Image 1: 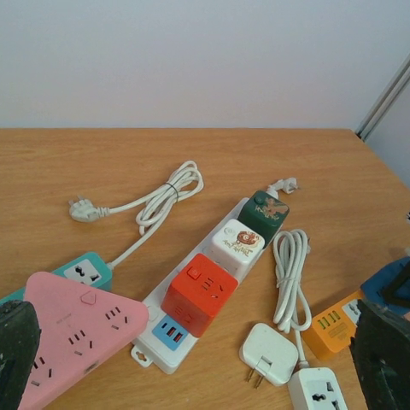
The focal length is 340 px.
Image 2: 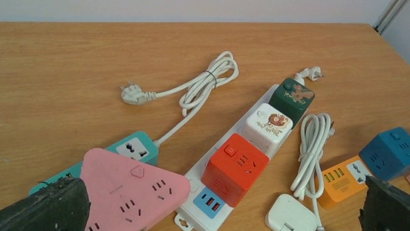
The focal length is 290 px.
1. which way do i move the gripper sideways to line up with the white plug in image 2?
right
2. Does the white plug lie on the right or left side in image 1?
right
